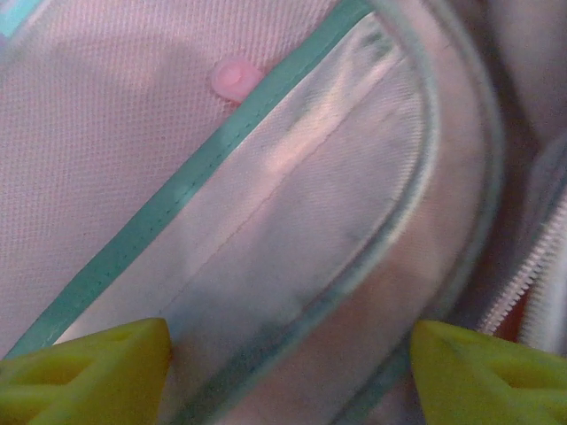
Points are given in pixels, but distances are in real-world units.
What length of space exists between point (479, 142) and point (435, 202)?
0.023 metres

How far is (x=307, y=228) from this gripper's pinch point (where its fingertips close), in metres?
0.030

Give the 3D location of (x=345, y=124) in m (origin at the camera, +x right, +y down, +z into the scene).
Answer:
(0.018, -0.025, 0.097)

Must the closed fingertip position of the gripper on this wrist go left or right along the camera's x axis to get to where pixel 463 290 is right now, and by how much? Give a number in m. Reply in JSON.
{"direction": "right", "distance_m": 0.050}

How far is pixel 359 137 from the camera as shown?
0.096 metres

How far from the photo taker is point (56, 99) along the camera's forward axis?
116mm

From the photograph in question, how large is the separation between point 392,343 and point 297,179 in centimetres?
5.3

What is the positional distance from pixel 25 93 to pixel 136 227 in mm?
65

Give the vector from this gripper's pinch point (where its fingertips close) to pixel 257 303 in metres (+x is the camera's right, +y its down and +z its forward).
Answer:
(-0.008, -0.010, 0.000)

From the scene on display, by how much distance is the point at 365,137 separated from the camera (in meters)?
0.096

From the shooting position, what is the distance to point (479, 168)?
98 millimetres

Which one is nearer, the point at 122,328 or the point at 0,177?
the point at 122,328

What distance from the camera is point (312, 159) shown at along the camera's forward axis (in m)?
0.098

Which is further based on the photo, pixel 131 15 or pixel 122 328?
pixel 131 15

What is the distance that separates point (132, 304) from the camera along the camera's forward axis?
0.327 ft

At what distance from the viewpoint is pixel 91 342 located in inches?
2.97

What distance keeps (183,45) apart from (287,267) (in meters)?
0.078

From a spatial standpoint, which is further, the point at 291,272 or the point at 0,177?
the point at 0,177

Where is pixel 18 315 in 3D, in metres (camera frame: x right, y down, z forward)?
(-0.086, 0.034, 0.111)

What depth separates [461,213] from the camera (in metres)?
0.096

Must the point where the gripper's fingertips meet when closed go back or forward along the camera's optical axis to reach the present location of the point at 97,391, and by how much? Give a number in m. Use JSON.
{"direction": "back", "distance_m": 0.032}

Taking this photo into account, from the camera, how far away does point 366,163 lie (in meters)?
0.095

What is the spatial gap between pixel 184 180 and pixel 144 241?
0.070 feet

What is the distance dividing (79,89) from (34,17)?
0.093 ft

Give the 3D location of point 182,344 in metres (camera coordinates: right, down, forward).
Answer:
(-0.028, 0.037, 0.095)
